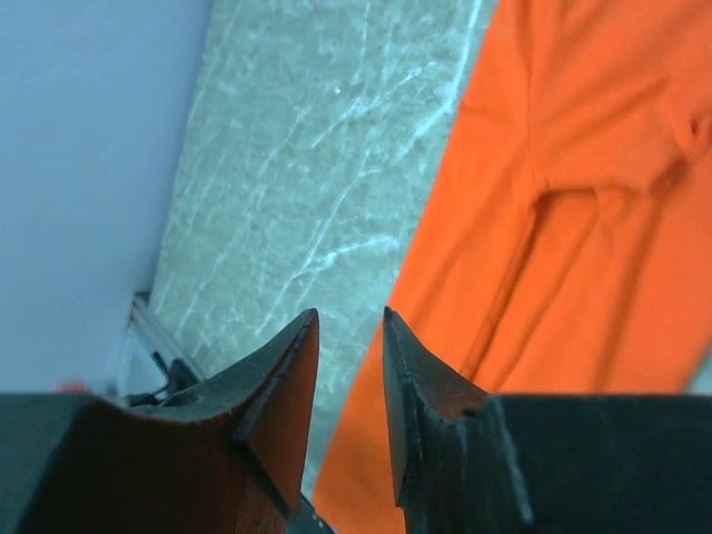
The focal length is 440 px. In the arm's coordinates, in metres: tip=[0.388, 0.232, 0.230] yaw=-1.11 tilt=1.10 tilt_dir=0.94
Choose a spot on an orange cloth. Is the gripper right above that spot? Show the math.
Orange cloth: pixel (557, 273)
Going straight down, the gripper lands at: (563, 298)
Error right in the picture ≈ -0.004 m
Error up in the picture ≈ 0.017 m
Picture right, in the arm's axes = (cos(yaw), sin(yaw)) = (cos(-1.11), sin(-1.11)) = (0.445, -0.896)
Picture up, in the arm's axes = (-sin(yaw), cos(yaw)) = (0.896, 0.445)
Move = error right × picture right + error up × picture up = -0.004 × (0.445, -0.896) + 0.017 × (0.896, 0.445) = (0.013, 0.011) m
New position = tip + move = (0.388, 0.232) + (0.013, 0.011) = (0.401, 0.243) m
Distance to move = √(0.013² + 0.011²) = 0.017 m
Lined up (within 0.02 m)? 0.017 < 0.02, so yes
